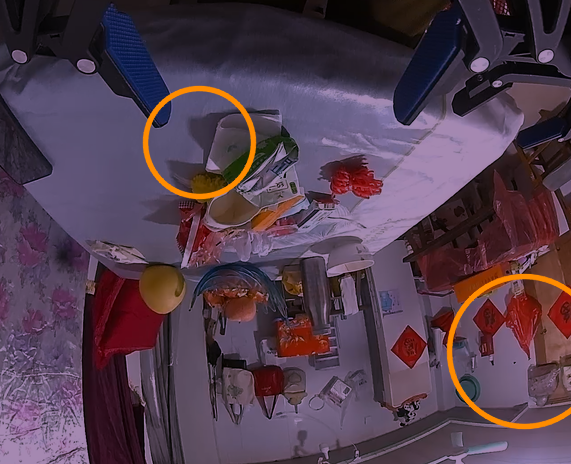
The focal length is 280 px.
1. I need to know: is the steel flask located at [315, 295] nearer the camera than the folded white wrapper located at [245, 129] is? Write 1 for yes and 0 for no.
0
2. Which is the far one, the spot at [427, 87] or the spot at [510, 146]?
the spot at [510, 146]
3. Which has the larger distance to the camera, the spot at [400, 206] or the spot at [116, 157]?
the spot at [400, 206]
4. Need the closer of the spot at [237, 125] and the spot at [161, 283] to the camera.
the spot at [237, 125]
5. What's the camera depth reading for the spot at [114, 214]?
40.9 centimeters
